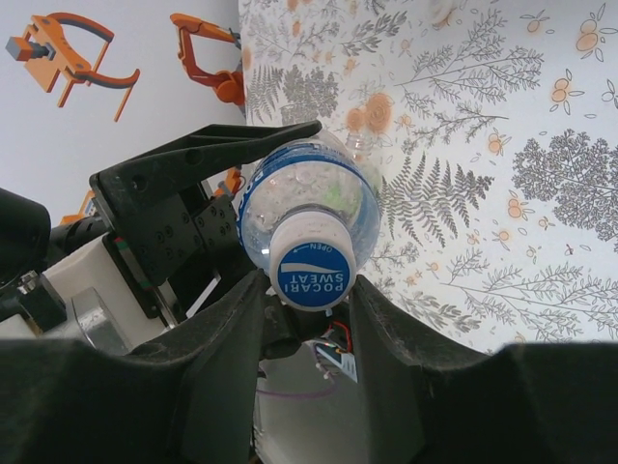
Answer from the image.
[request] Tell me the sideways offset of the white cap at pixel (312,270) relative to the end effector. Give it in centimeters. Reply in plain English.
[reply] From here, 0.2 cm right.
